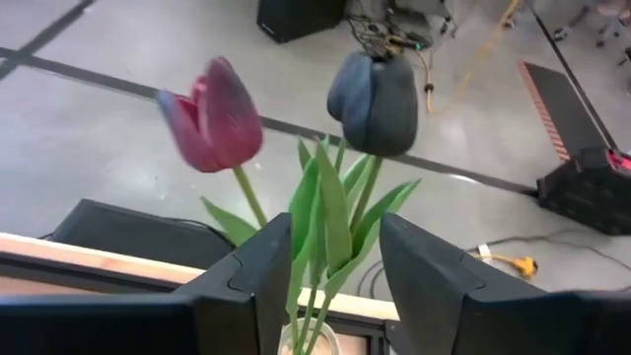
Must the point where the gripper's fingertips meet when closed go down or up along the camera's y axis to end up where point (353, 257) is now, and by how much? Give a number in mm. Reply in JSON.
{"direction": "down", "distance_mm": 32}

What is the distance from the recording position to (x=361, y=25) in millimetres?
2445

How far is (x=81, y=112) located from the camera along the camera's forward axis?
4.694 feet

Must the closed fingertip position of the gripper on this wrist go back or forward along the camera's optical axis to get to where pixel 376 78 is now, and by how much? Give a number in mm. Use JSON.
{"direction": "forward", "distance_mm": 28}

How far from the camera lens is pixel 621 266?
5.478ft

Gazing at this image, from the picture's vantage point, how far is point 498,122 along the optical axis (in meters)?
2.150

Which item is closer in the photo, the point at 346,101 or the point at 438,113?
the point at 346,101

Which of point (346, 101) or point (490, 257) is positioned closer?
point (346, 101)

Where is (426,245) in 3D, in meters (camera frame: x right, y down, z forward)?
(0.028, 0.018, 0.080)

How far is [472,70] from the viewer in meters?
2.471

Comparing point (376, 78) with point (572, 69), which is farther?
point (572, 69)

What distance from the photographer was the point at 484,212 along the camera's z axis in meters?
1.666

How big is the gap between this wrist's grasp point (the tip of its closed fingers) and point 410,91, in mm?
75

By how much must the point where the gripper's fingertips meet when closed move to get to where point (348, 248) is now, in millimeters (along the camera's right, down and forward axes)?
(10, 25, 78)

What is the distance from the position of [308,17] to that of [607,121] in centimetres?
244.9

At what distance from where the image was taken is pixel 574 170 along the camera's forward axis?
157.4 centimetres

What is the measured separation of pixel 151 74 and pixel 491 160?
6.491ft

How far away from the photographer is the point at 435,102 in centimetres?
211.9

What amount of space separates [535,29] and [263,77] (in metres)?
3.048

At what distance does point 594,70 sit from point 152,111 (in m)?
3.745

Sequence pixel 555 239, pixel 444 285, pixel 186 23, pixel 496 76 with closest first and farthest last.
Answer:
pixel 444 285
pixel 555 239
pixel 186 23
pixel 496 76

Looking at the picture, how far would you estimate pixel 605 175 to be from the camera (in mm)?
1481

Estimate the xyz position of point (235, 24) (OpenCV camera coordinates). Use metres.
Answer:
(-0.513, -0.979, 2.089)

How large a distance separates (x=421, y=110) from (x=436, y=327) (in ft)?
6.948

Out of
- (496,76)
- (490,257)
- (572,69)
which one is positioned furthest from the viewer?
(572,69)

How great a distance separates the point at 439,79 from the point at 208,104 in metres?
2.440

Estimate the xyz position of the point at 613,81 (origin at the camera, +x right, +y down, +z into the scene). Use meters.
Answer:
(2.754, -0.849, 2.917)
